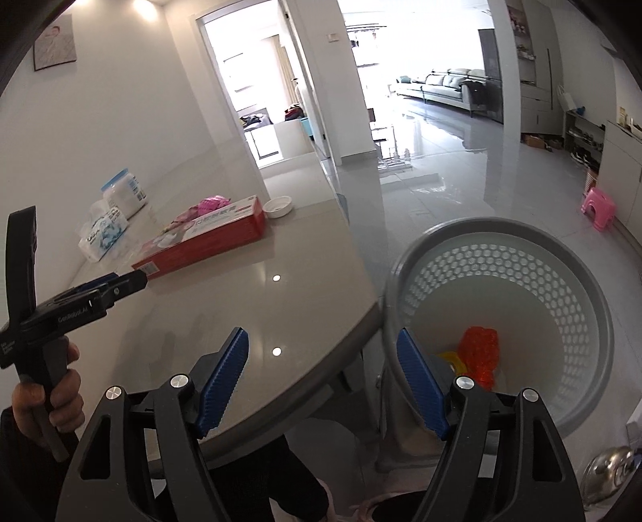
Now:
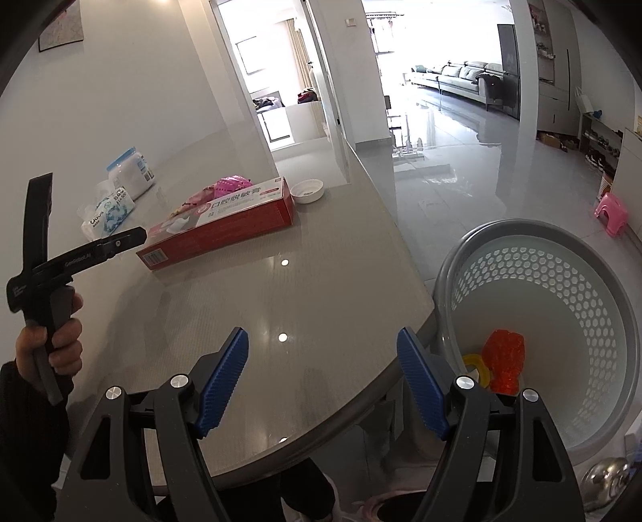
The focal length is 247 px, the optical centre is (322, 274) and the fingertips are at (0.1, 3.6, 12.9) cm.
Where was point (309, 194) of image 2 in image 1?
[279, 210]
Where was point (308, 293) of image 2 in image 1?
[274, 295]
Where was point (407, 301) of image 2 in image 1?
[353, 297]
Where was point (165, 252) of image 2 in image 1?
[156, 264]
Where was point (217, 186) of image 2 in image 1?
[200, 205]
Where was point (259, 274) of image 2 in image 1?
[235, 282]
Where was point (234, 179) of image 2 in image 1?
[215, 199]
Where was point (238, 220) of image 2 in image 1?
[217, 234]
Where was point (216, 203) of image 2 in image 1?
[199, 220]
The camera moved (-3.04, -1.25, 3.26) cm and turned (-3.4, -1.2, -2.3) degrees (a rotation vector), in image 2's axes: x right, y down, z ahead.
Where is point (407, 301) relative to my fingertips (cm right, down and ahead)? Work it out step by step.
In image 1: (353, 297)
Lens distortion: too large to triangulate
Depth by eye ≈ 16.7 cm
Right of the camera ≈ 6.0 cm
Down from the camera ≈ 2.0 cm
From the fingertips = (right, down, depth) - fingertips = (6.0, 2.0, 16.7) - (0.1, 3.6, 12.9) = (5.9, -1.6, 3.8) cm
Would the fingertips close on that exact spot? no
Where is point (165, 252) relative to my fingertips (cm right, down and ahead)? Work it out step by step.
In image 1: (156, 264)
Lens distortion: too large to triangulate
Depth by eye ≈ 25.5 cm
Right of the camera ≈ -19.2 cm
Down from the camera ≈ -2.6 cm
From the fingertips = (right, down, depth) - fingertips = (-19.2, -2.6, 25.5) - (0.1, 3.6, 12.9) = (-19.3, -6.2, 12.6) cm
Would the fingertips close on that exact spot? no
